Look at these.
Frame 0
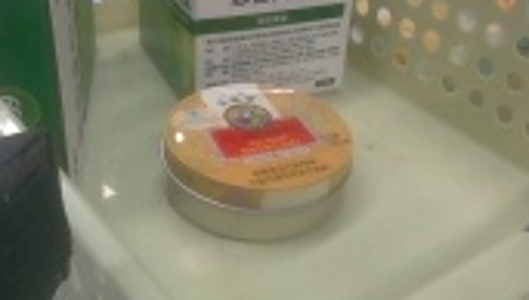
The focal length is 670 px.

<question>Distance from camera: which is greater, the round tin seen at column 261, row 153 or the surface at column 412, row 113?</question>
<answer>The surface at column 412, row 113 is farther.</answer>
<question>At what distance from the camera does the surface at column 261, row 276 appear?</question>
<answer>It's about 22.4 centimeters away.</answer>
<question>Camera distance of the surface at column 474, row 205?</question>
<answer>Approximately 26.2 centimeters.</answer>
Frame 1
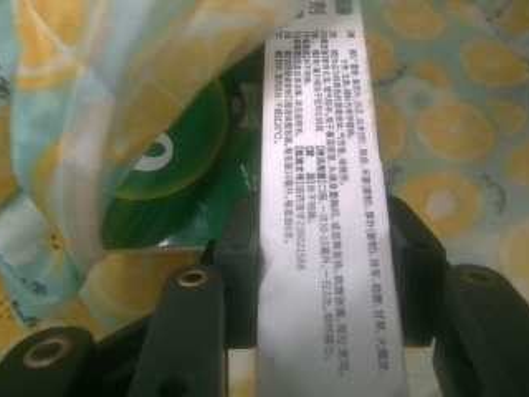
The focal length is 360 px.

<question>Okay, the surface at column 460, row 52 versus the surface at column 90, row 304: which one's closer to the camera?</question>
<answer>The nearer one is the surface at column 90, row 304.</answer>
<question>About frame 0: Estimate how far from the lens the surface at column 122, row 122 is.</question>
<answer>The surface at column 122, row 122 sits about 29.3 centimeters away.</answer>
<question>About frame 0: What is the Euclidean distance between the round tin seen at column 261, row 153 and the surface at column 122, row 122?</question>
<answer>Estimated: 8.2 centimeters.</answer>
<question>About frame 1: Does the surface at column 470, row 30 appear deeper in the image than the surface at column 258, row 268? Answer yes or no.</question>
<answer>yes</answer>
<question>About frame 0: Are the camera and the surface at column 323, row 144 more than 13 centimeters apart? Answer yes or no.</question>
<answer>yes</answer>
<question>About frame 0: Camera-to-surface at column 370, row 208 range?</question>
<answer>25.6 centimeters from the camera.</answer>
